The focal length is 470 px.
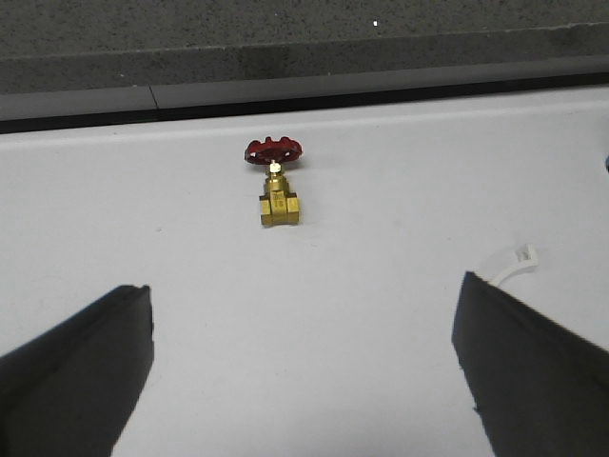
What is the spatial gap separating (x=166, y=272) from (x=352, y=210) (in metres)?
0.171

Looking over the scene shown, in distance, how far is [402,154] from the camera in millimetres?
451

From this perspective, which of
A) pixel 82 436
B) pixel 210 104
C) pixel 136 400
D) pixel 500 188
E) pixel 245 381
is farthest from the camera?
pixel 210 104

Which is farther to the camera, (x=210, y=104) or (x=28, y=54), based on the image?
(x=210, y=104)

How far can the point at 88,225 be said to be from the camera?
1.347ft

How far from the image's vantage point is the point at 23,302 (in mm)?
379

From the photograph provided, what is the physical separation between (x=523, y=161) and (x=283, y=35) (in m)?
0.255

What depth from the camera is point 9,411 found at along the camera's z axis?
61 millimetres

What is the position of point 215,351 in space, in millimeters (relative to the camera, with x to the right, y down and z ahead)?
(-70, 112, 365)

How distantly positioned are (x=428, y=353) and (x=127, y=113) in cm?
35.6

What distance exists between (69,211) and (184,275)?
0.121m

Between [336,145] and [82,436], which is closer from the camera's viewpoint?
[82,436]

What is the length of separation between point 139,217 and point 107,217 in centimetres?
2.8

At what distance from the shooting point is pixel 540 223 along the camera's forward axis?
0.420m

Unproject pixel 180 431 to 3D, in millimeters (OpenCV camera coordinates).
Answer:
(-90, 162, 339)

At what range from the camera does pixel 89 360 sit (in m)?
0.082

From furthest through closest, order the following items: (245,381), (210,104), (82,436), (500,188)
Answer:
(210,104)
(500,188)
(245,381)
(82,436)

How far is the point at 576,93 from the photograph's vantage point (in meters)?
0.486

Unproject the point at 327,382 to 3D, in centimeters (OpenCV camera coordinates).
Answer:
(1.7, 13.3, 35.6)

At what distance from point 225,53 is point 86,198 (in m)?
0.181

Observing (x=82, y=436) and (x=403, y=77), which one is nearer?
(x=82, y=436)

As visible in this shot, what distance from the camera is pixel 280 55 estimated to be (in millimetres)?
392

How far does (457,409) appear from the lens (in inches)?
13.77
